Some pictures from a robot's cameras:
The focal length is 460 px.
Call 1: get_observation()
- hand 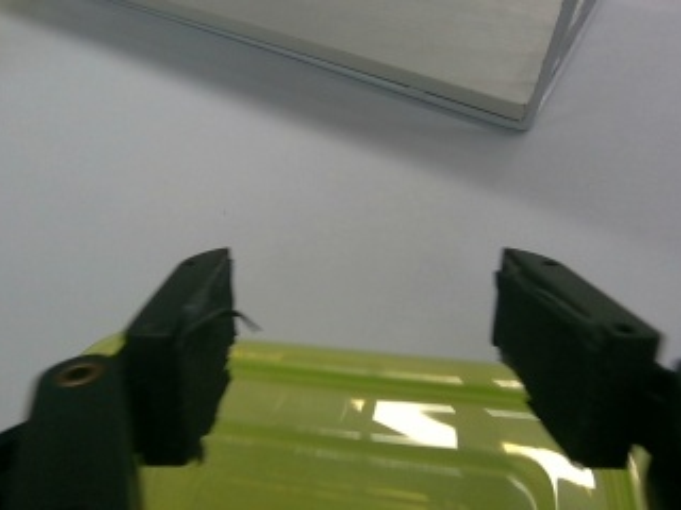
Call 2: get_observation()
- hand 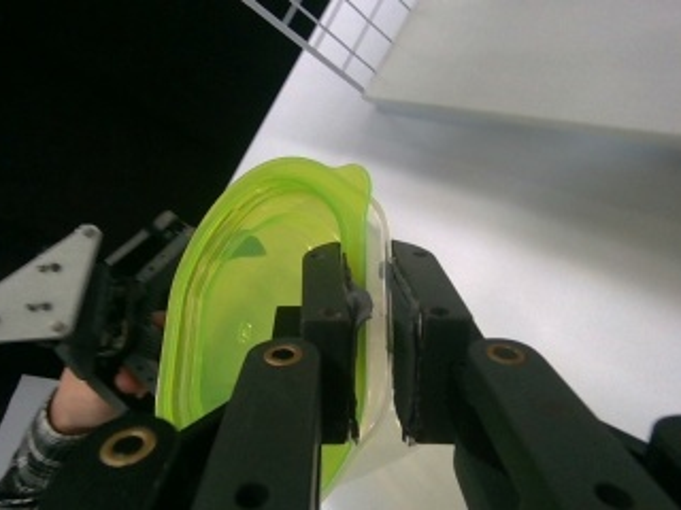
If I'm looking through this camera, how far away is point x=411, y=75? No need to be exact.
Roughly 0.29m.
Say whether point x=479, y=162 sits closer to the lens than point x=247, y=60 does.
Yes.
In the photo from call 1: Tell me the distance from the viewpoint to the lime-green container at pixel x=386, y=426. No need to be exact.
Roughly 0.16m.
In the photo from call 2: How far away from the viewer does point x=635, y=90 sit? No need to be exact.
Roughly 0.18m.
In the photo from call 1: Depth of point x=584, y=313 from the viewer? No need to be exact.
Roughly 0.07m.
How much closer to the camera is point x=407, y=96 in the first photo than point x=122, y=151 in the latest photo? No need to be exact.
0.82m.
